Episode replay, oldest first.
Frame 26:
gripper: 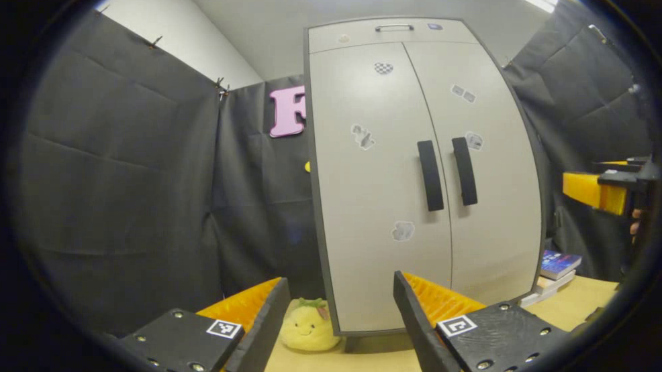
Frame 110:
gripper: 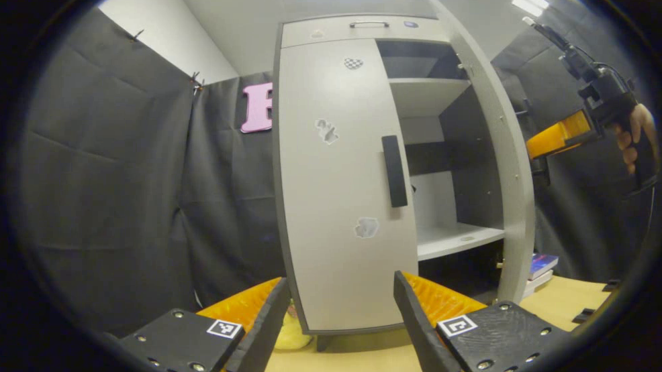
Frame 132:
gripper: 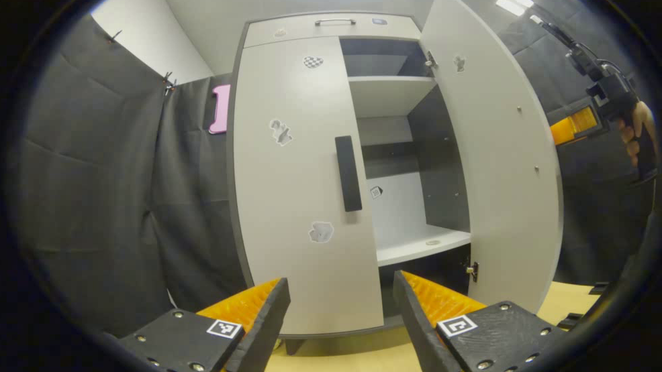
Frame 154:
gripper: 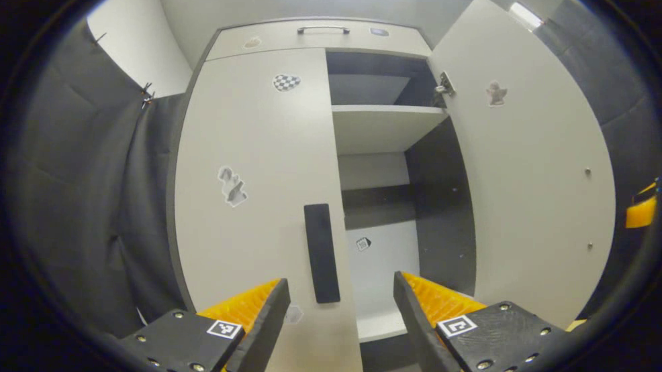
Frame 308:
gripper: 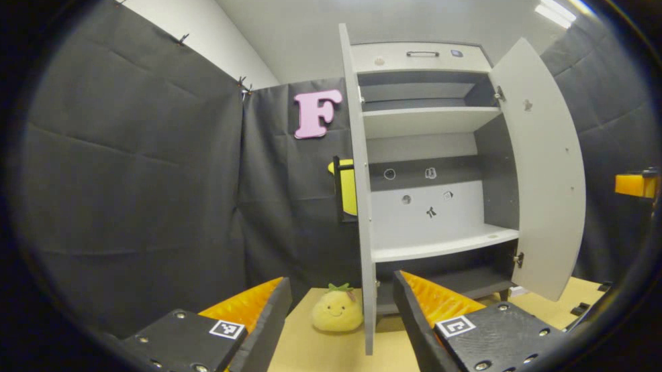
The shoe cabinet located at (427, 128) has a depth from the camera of 28.7 inches.
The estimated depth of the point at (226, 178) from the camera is 43.0 inches.
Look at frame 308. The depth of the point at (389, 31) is 74.2 inches.
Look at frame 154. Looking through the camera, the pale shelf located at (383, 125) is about 17.1 inches away.
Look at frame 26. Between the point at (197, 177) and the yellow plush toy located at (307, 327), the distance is 36.5 inches.
